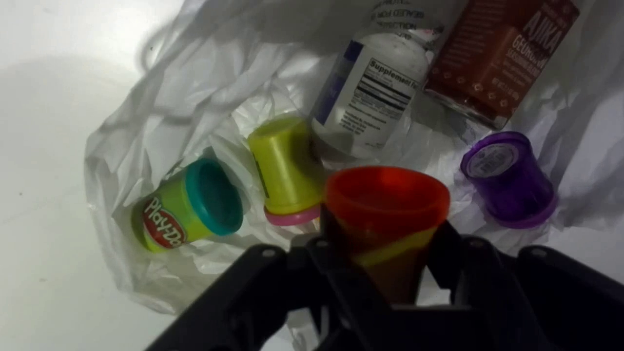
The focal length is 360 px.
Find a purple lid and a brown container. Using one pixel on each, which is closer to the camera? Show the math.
Purple lid: pixel (501, 169), depth ≈ 24.4 cm
Brown container: pixel (508, 34), depth ≈ 18.6 cm
Depths: 18.6 < 24.4
Answer: brown container
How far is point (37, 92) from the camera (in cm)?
21.1
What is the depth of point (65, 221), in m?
0.252
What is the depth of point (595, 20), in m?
0.223
